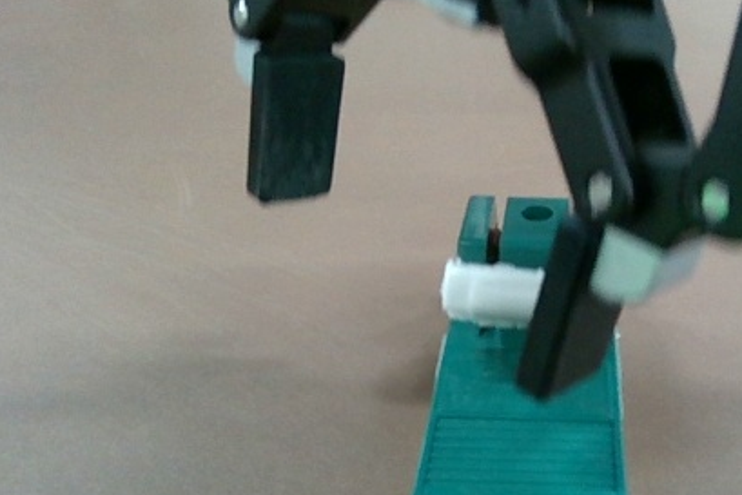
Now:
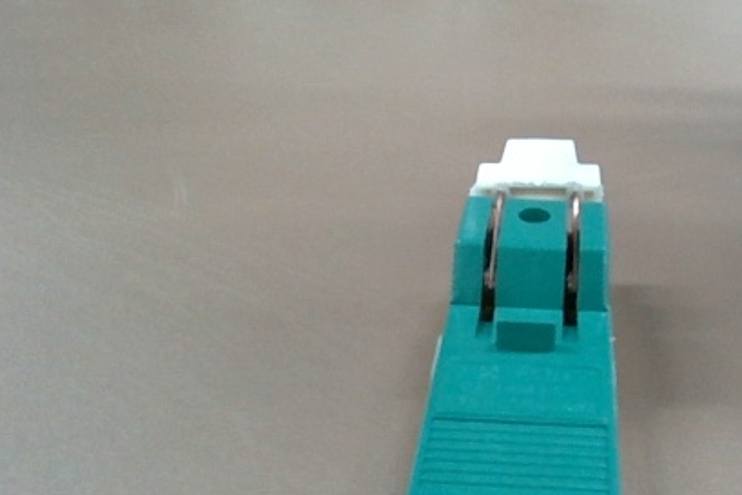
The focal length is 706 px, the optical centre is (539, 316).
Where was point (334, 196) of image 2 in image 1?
[338, 197]
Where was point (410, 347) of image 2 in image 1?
[416, 346]
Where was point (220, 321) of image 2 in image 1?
[225, 322]
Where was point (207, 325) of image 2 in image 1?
[212, 326]
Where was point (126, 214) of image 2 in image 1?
[130, 216]
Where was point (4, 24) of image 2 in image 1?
[8, 29]
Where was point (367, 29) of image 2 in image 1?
[369, 31]
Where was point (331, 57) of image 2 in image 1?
hidden
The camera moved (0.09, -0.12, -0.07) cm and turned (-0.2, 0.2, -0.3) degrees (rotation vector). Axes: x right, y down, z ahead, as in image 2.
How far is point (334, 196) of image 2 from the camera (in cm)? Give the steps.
Same point in image 1: (338, 197)
Lens distortion: small
With the camera's turn undone = (338, 197) rotated by (0.2, -0.2, 0.3) degrees = (336, 193)
Parallax in y = 193 - 196 = -3 px, too small to triangulate
Depth ≈ 30.4 cm
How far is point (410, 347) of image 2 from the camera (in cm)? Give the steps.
Same point in image 1: (416, 346)
Lens distortion: small
With the camera's turn undone = (416, 346) rotated by (0.2, -0.2, 0.3) degrees = (413, 343)
Parallax in y = 343 - 347 = -4 px, too small to triangulate
Depth ≈ 22.3 cm
